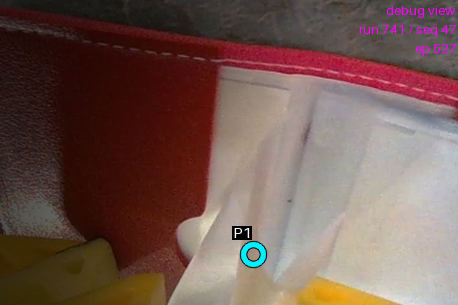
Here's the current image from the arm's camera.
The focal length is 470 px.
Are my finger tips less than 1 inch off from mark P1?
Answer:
Yes.
